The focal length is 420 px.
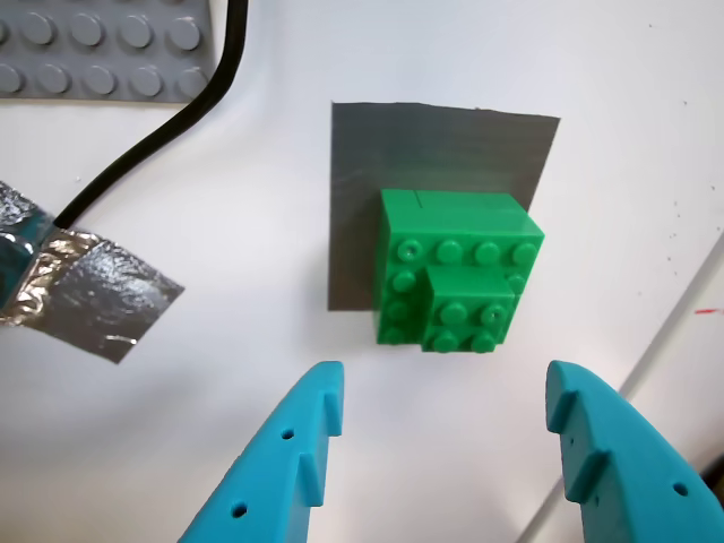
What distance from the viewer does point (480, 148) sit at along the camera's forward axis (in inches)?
3.51

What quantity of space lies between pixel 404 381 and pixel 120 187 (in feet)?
0.300

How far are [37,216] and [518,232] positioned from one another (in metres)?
0.096

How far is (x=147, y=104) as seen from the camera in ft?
0.257

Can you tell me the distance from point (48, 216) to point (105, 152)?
2.0 cm

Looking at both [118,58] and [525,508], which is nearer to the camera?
[118,58]

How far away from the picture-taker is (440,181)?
0.092 meters

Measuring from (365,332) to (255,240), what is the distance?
0.040 metres

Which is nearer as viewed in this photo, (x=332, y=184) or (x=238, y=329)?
(x=332, y=184)

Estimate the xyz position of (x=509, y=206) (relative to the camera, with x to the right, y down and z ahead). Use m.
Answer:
(0.034, -0.019, 0.090)

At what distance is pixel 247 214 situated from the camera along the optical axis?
0.092 meters

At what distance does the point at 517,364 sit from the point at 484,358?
0.47 inches

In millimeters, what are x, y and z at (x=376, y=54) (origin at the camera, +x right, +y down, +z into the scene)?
(5, -44, 78)

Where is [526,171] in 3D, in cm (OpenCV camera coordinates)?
(3.9, -2.8, 9.3)

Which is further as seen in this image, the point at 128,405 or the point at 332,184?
the point at 128,405

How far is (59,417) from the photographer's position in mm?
125

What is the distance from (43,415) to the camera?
0.406ft

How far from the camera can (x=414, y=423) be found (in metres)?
0.145

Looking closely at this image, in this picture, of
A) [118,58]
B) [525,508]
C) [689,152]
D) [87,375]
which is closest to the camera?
[118,58]

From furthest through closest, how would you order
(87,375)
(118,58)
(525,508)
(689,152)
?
(525,508) > (87,375) > (689,152) > (118,58)

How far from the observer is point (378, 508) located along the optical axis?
0.181m

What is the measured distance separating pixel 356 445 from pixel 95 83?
0.125 metres

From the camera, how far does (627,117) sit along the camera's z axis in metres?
0.090
